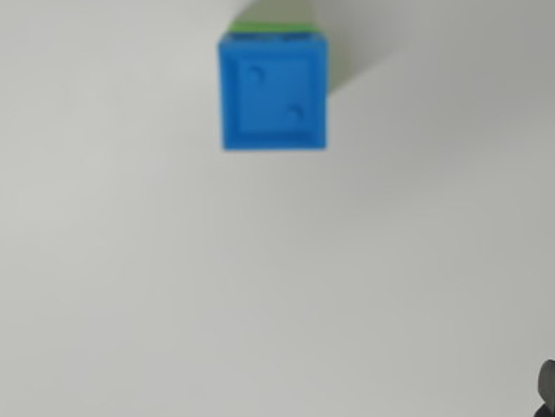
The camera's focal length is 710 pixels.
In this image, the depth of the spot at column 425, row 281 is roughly 0.499 m.
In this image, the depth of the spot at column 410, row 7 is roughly 0.440 m.
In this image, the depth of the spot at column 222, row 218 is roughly 0.484 m.
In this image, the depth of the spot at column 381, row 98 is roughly 0.458 m.
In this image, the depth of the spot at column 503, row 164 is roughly 0.472 m.
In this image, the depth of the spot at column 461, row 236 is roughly 0.489 m.
